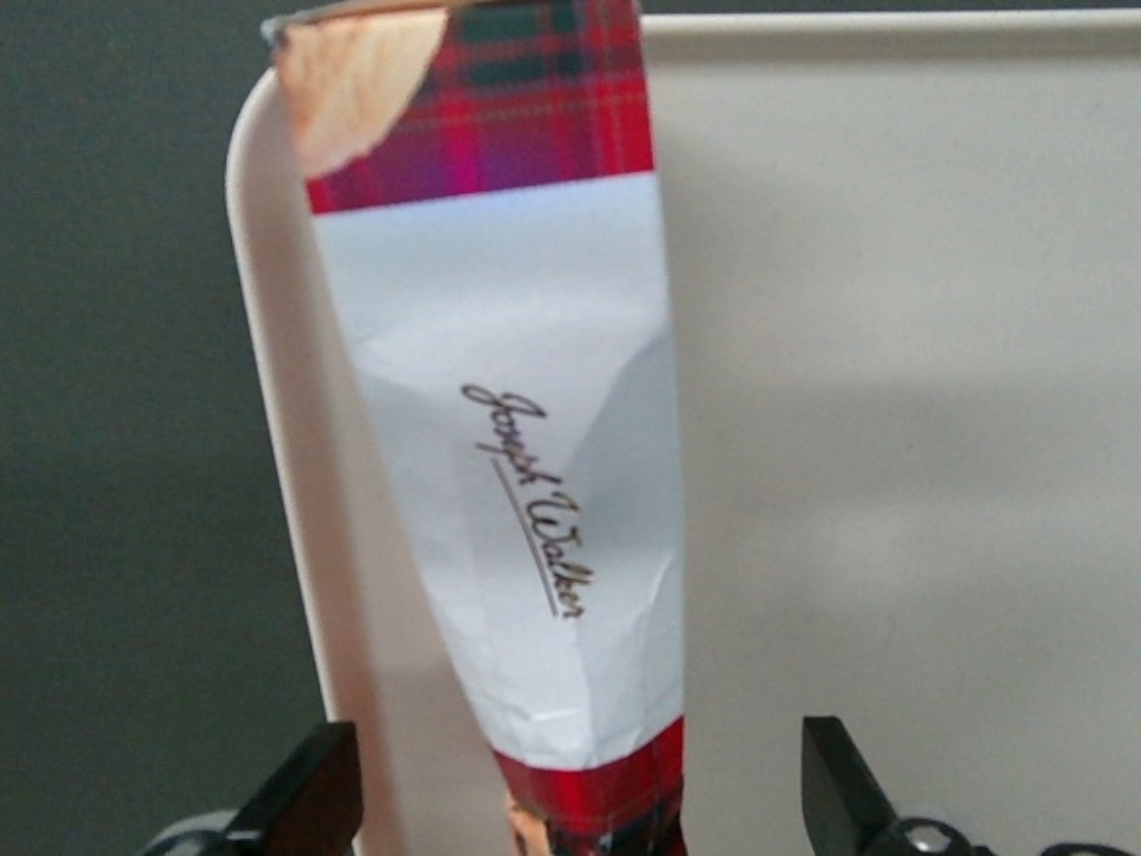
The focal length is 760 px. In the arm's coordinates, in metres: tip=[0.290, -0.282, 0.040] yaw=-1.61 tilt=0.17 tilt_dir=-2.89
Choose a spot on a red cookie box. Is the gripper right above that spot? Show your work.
Red cookie box: at (522, 528)
Going straight down, the gripper lands at: (574, 722)
Gap right in the image ≈ -0.005 m
Gap up in the image ≈ 0.061 m
Image right, in the arm's axes = (cos(yaw), sin(yaw)) = (cos(-1.61), sin(-1.61)) = (-0.039, -0.999)
Image up, in the arm's axes = (-sin(yaw), cos(yaw)) = (0.999, -0.039)
Move = gap right · image right + gap up · image up = -0.005 · (-0.039, -0.999) + 0.061 · (0.999, -0.039) = (0.061, 0.003) m
New position = tip + move = (0.290, -0.282) + (0.061, 0.003) = (0.351, -0.279) m
Length of the move = √(0.061² + 0.003²) = 0.061 m
Lined up (within 0.02 m)? 0.061 ≥ 0.02, so no
